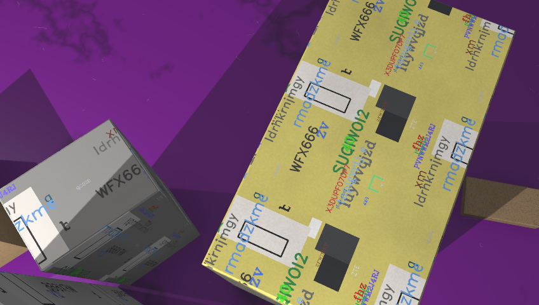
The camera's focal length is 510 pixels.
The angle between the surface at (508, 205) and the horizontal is 0 degrees.
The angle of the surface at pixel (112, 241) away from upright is 0 degrees.
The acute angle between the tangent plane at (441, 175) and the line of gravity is 90 degrees.
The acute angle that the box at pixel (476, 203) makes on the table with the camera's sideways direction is 11 degrees.
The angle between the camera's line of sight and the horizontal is 73 degrees.
